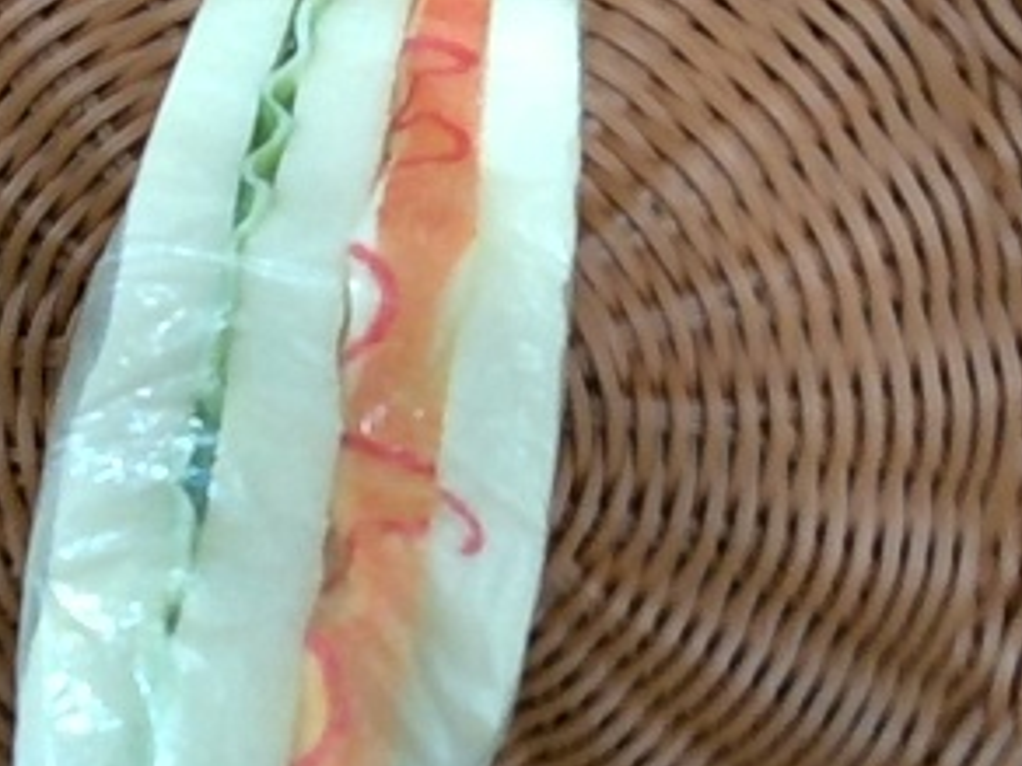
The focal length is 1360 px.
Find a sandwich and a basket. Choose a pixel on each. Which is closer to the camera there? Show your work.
Sandwich: pixel (320, 543), depth ≈ 13.4 cm
Basket: pixel (981, 190), depth ≈ 20.7 cm
Depths: 13.4 < 20.7
Closer to the camera: sandwich
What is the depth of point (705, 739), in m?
0.228
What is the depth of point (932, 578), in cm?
21.7
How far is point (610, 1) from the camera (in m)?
0.204
